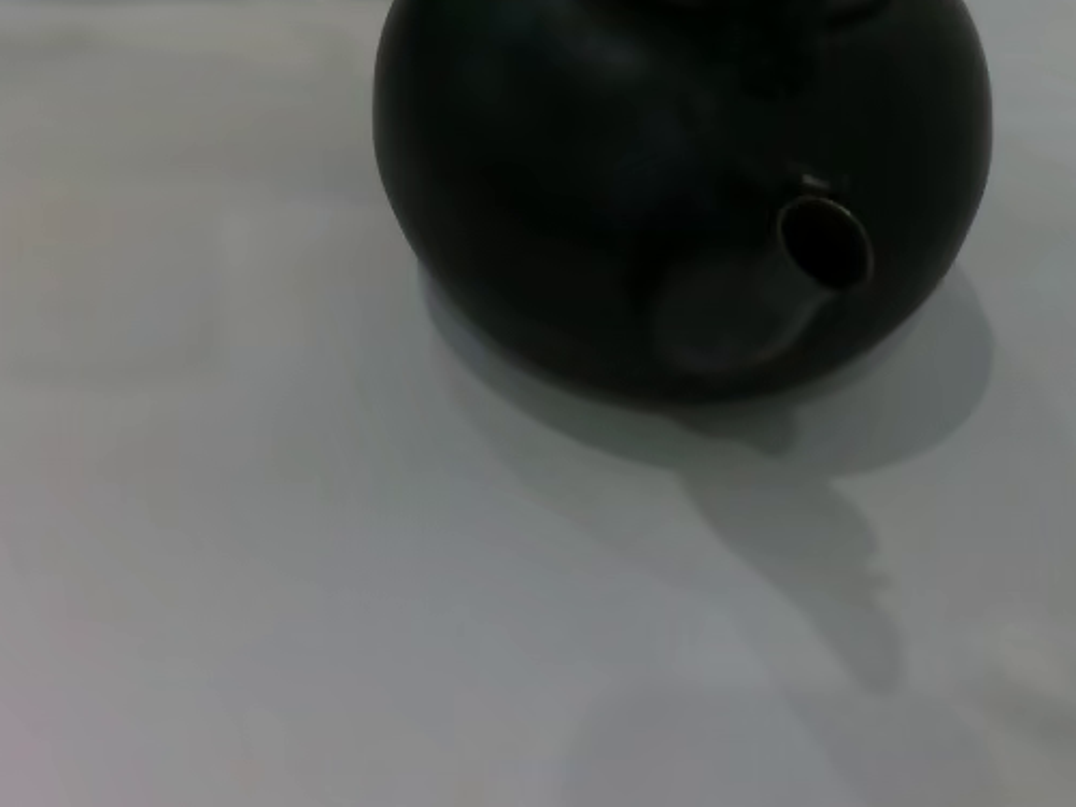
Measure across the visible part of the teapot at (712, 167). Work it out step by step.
True span: about 12.5 cm
Edge pixels: (379, 167), (988, 167)
Span in the image = 988 - 379 = 609 px
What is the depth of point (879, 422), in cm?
29.5
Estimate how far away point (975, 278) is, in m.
0.338
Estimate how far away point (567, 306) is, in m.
0.247
